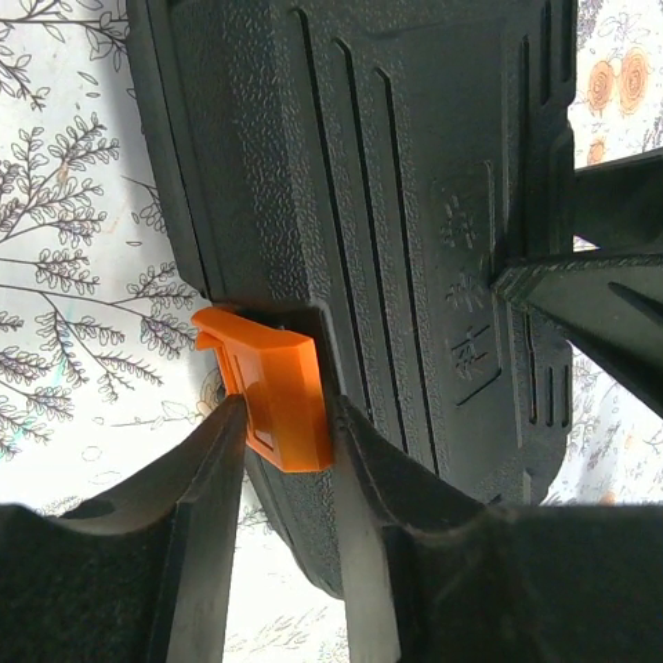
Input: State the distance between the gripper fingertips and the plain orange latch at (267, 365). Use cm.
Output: 2.2
